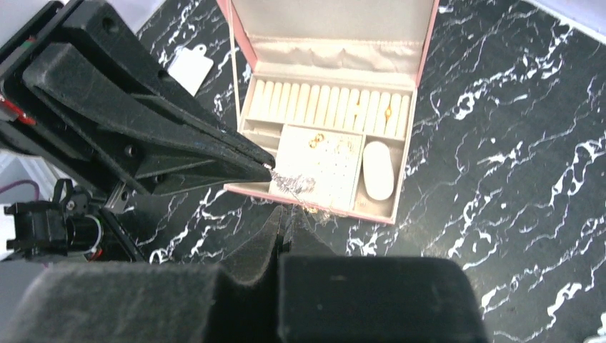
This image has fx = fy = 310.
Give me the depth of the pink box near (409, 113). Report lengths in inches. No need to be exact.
approx. 15 in

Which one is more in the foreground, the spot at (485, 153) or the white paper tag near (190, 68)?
the spot at (485, 153)

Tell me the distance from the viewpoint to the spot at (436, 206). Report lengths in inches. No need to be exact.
approx. 17 in

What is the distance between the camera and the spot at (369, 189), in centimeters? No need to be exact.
approx. 37 cm

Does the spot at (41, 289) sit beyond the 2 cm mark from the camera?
yep

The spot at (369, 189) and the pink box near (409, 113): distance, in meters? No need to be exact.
approx. 0.11 m

